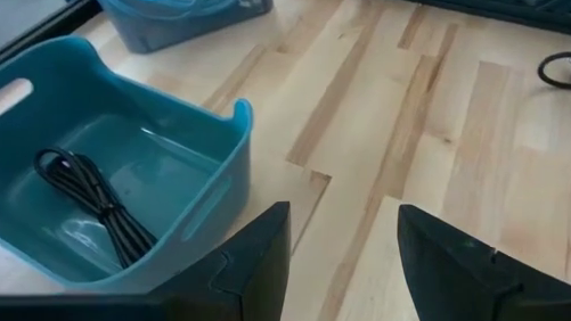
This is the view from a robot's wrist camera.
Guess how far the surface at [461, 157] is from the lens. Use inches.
11.8 in
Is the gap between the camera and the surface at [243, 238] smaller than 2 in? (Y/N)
N
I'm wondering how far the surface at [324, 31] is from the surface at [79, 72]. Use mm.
249 mm
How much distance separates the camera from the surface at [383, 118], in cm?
33.1 cm
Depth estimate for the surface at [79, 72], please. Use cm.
31.6 cm
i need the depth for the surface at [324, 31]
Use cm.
41.7 cm
